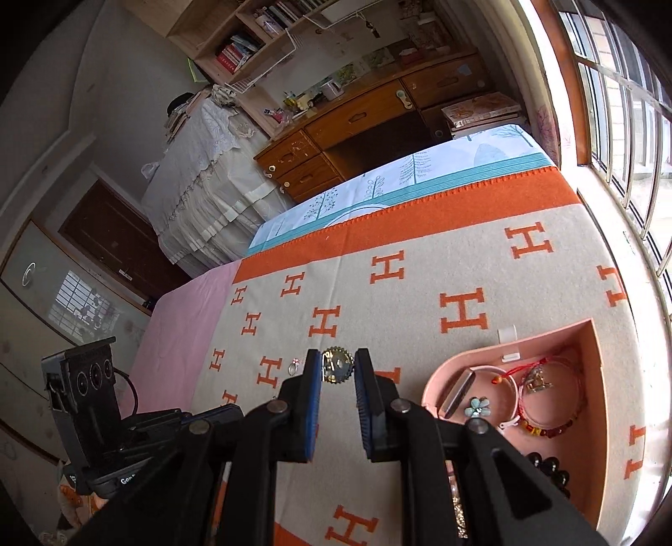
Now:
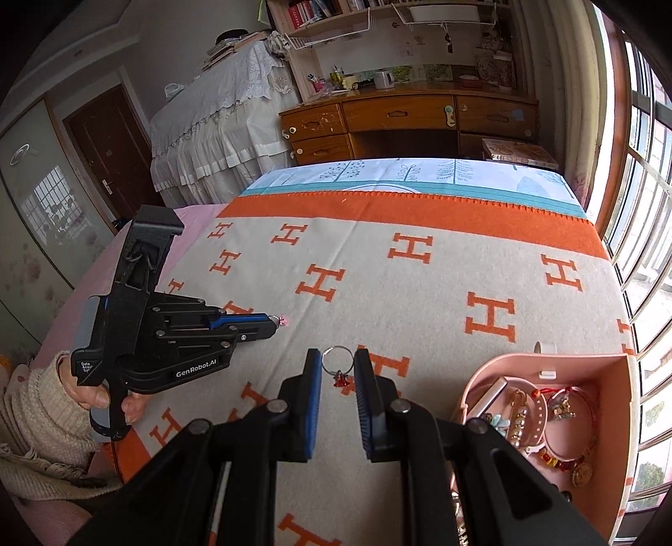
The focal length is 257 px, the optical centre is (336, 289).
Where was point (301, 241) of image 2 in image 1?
[303, 289]
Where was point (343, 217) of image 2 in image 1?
[330, 255]
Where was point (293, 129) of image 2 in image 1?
[272, 167]
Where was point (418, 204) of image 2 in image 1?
[387, 220]
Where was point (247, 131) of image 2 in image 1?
[232, 185]
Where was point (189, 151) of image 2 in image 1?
[188, 219]
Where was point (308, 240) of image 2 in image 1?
[308, 286]
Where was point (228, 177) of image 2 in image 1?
[233, 230]
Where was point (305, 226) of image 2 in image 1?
[303, 273]
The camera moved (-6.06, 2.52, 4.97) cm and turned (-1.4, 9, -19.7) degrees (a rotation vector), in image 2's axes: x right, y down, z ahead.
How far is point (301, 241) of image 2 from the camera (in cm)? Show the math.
Match in image 1: (303, 289)
Lens distortion: small
With the camera's turn undone = (303, 289) rotated by (1.4, -9, 19.7) degrees = (265, 264)
Parallax in x = 265 − 301 = -36 px
Pixels from centre = 265 − 336 = -71 px
Depth = (focal length × move right − pixels from centre × move ahead) / parallax = (257 × (-6.06) − (-71) × 4.97) / (-36) = (-1557.42 − (-352.87)) / (-36) = -1204.55 / (-36) = 33.5 cm
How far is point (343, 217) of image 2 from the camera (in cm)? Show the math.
Match in image 1: (330, 255)
Lens distortion: small
With the camera's turn undone = (330, 255) rotated by (1.4, -9, 19.7) degrees = (303, 241)
Parallax in x = 303 − 343 = -40 px
Pixels from centre = 303 − 336 = -33 px
Depth = (focal length × move right − pixels from centre × move ahead) / parallax = (257 × (-6.06) − (-33) × 4.97) / (-40) = (-1557.42 − (-164.01)) / (-40) = -1393.41 / (-40) = 34.8 cm
